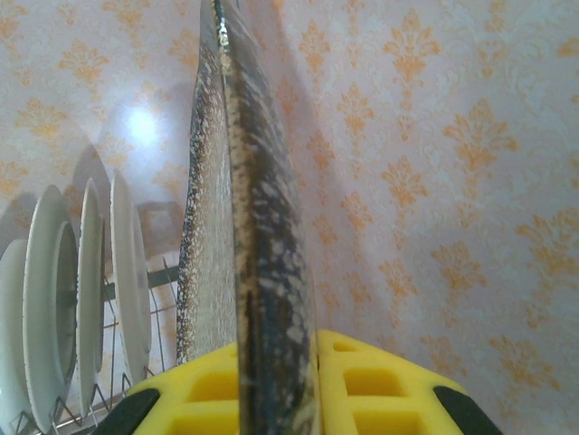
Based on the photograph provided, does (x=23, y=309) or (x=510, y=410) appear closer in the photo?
(x=23, y=309)

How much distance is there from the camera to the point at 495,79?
0.242m

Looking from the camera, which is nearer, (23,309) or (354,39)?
(23,309)

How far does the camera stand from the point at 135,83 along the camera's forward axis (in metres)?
0.509

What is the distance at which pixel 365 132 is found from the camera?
37.5 cm

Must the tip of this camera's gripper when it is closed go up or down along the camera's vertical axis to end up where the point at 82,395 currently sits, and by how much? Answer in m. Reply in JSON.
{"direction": "down", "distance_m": 0.122}

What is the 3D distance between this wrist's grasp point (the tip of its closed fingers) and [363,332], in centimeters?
45.8

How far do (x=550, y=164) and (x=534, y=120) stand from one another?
0.031m

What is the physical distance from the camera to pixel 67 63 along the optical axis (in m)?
0.459

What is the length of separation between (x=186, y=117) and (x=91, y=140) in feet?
0.467

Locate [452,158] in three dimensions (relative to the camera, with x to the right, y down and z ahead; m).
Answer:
(0.133, -0.047, 0.294)

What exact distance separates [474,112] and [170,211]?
497 millimetres

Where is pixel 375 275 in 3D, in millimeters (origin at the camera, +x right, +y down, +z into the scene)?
(104, 77, 446)

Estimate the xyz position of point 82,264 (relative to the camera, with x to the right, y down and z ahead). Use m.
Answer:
(-0.176, 0.042, 0.293)

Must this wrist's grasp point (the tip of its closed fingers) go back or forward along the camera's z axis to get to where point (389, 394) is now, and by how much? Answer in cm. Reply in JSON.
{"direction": "back", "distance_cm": 2.2}

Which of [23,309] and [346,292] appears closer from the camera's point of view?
[23,309]

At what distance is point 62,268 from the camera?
0.343m

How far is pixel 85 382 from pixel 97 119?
0.357m

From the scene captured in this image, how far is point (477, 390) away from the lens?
0.358 m

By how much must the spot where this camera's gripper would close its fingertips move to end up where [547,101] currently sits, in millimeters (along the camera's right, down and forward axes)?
(160, -106, 127)

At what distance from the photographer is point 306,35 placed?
40.6cm

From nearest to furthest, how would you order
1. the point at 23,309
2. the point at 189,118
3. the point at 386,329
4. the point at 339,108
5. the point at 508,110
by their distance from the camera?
the point at 508,110 < the point at 23,309 < the point at 339,108 < the point at 386,329 < the point at 189,118

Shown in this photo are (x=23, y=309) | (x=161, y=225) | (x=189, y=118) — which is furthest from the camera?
(x=161, y=225)

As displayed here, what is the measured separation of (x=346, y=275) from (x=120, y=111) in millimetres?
405

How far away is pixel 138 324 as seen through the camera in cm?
32.7

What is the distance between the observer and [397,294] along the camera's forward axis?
41.9 centimetres

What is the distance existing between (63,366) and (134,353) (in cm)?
7.4
